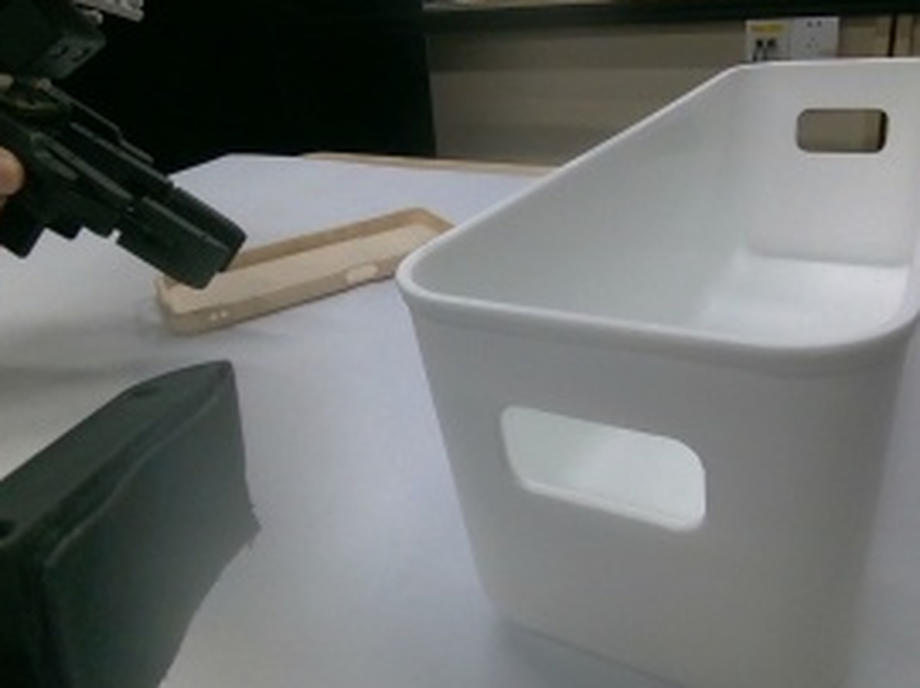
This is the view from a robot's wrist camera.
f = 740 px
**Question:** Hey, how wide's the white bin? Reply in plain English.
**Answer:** Roughly 90 mm.

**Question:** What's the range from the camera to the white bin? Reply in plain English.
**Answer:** The camera is 115 mm from the white bin.

